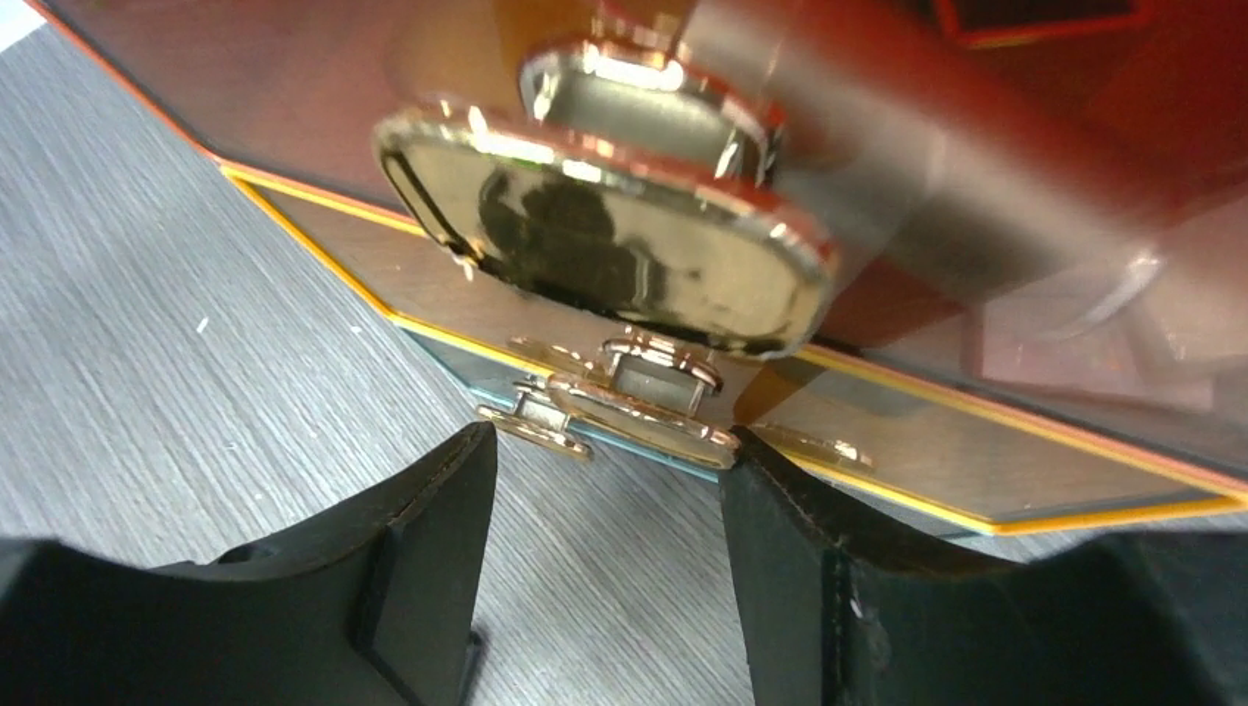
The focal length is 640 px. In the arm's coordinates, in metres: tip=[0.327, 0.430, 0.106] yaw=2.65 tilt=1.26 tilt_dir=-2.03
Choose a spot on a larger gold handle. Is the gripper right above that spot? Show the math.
Larger gold handle: at (618, 243)
Where the gripper would land: (603, 437)
Offset right in the image: about 0.011 m
Offset up in the image: about -0.011 m, after correcting for the viewing angle (in raw pixels, the point is above the landing spot)
Image right, in the arm's axes = (cos(yaw), sin(yaw)) = (cos(2.65), sin(2.65)) = (-0.882, 0.472)
Image up, in the arm's axes = (-sin(yaw), cos(yaw)) = (-0.472, -0.882)
Move = offset right * image right + offset up * image up = 0.011 * (-0.882, 0.472) + (-0.011) * (-0.472, -0.882) = (-0.005, 0.015) m
New position = tip + move = (0.327, 0.430) + (-0.005, 0.015) = (0.322, 0.445) m
Length of the move = sqrt((-0.005)^2 + 0.015^2) = 0.016 m
Lined up (within 0.02 m)? 0.016 < 0.02, so yes
